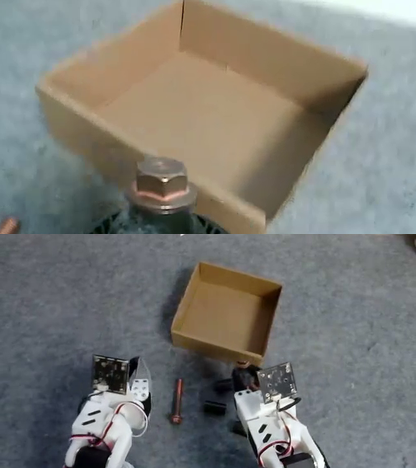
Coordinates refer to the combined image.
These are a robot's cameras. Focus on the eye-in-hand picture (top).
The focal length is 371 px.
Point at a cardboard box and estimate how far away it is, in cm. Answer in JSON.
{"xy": [114, 157], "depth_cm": 21.1}
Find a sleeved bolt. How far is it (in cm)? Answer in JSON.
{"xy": [160, 182], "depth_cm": 10.0}
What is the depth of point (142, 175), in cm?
10.2
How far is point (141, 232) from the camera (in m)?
0.104
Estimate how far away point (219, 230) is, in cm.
11.4
